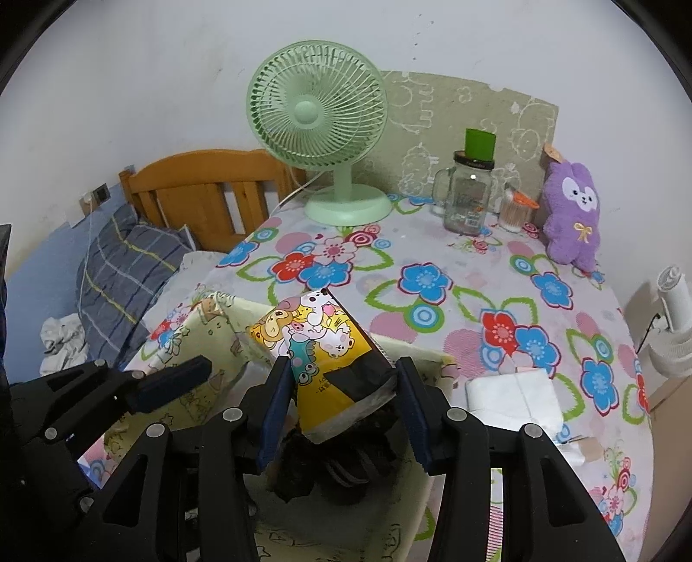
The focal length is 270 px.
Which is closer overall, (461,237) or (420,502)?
(420,502)

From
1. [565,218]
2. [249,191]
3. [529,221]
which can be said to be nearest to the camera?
[565,218]

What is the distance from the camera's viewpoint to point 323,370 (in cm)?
10.9

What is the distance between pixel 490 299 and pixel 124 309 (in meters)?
0.927

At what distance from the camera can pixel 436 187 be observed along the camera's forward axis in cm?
50.3

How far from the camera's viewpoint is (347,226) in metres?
0.458

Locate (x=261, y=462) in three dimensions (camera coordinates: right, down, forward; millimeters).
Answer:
(-24, 48, 63)

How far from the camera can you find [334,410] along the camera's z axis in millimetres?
99

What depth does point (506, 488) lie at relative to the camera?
5.4cm

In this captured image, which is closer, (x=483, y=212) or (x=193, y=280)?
(x=483, y=212)

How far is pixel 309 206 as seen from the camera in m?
0.500

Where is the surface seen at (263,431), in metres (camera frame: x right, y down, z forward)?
(-0.024, 0.041, 0.071)

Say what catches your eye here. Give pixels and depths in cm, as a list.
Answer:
- cartoon tissue pack (322, 355): 11.5 cm

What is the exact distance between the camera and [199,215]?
795mm

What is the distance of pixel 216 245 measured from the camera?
0.867 m

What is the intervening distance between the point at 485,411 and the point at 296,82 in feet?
1.429

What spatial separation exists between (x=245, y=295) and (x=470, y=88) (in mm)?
546

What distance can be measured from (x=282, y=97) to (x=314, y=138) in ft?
0.263
